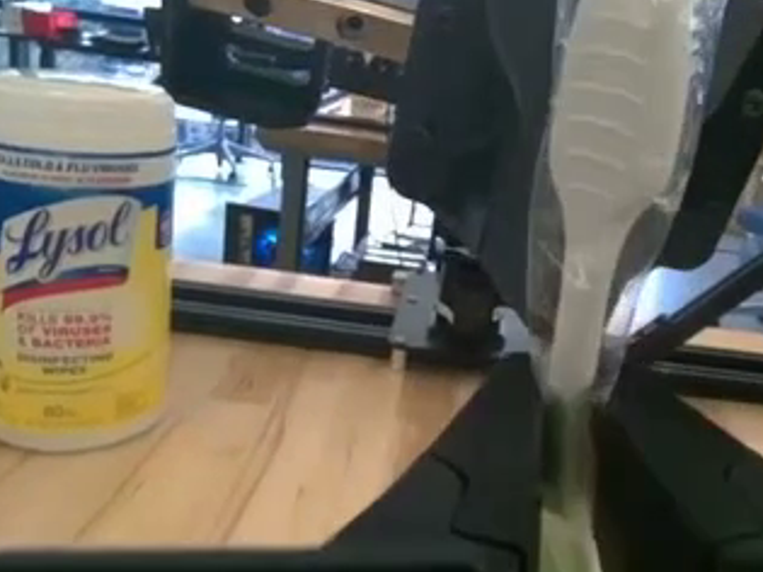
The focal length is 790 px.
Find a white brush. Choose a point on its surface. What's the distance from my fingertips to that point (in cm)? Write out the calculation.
Where the fingertips would meet: pixel (567, 384), depth ≈ 11.0 cm
White brush: pixel (621, 95), depth ≈ 8.5 cm
Forward = object depth − fingertip depth = 8.5 − 11.0 = -2.5 cm
Right of the fingertips ≈ 0.4 cm
Down from the fingertips ≈ -3.5 cm
Straight-line distance = √(forward² + right² + down²) = √((-2.5)² + 0.4² + (-3.5)²) = 4.3 cm
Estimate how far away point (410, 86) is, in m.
0.156
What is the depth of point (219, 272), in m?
0.785
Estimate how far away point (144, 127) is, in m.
0.431
